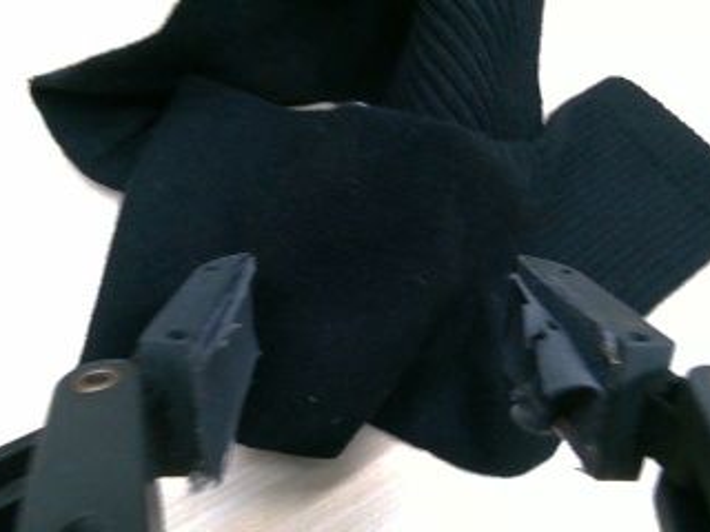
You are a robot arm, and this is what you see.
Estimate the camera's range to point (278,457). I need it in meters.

Its depth is about 0.128 m.

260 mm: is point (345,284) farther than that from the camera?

Nope

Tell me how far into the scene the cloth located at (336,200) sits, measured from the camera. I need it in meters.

The cloth located at (336,200) sits about 0.116 m away.

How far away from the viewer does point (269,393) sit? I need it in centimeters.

It's 10.0 cm away.

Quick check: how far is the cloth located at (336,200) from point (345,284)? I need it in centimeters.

roughly 2.1 cm

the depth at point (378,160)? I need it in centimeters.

That's 11.5 cm.

